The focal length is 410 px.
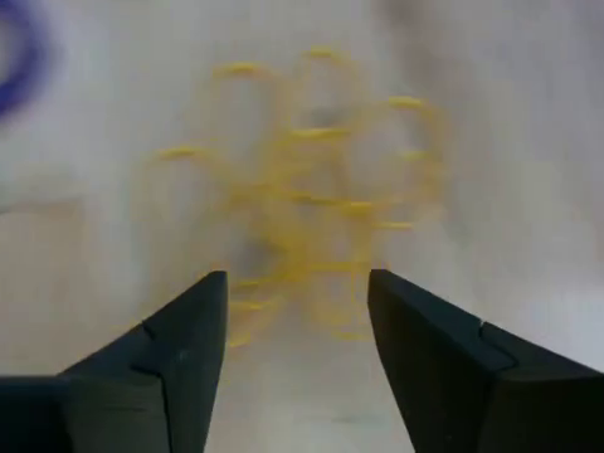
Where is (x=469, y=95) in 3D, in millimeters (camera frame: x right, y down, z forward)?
(75, -59, 190)

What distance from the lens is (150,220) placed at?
0.461ft

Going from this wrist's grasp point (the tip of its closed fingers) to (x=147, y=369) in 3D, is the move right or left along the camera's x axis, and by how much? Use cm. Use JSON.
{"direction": "left", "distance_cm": 2.4}

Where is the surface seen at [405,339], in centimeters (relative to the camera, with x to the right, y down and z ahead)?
(2.1, 2.3, 8.7)

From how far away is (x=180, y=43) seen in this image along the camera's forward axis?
156 mm

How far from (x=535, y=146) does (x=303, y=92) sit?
0.110m

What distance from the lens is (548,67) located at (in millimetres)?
206

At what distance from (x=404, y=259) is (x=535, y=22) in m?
0.143

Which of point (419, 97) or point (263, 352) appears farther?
point (419, 97)

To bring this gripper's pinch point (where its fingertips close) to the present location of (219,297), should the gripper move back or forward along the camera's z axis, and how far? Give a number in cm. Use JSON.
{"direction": "back", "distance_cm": 2.0}

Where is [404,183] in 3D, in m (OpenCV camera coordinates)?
(0.041, -0.018, 0.172)

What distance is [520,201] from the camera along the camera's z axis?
0.611 feet

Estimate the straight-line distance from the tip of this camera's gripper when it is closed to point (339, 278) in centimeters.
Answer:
4.8

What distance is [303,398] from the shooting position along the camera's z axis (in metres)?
0.144

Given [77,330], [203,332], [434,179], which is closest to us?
[203,332]

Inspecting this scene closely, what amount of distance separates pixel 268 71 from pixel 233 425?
0.133 meters

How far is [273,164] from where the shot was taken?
0.157 metres

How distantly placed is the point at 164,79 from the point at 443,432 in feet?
0.469

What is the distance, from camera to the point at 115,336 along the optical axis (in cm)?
13.1

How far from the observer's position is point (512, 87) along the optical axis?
197 mm

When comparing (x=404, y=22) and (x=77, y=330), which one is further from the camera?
(x=404, y=22)

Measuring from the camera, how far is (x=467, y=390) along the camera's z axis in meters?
0.067

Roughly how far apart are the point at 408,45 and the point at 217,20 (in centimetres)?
8.5

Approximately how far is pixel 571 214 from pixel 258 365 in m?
0.155

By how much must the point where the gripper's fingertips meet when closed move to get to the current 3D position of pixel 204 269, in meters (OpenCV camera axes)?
(-0.036, -0.003, 0.033)

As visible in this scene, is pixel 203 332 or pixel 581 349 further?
pixel 581 349

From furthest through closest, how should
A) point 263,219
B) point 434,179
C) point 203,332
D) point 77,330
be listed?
point 434,179, point 263,219, point 77,330, point 203,332
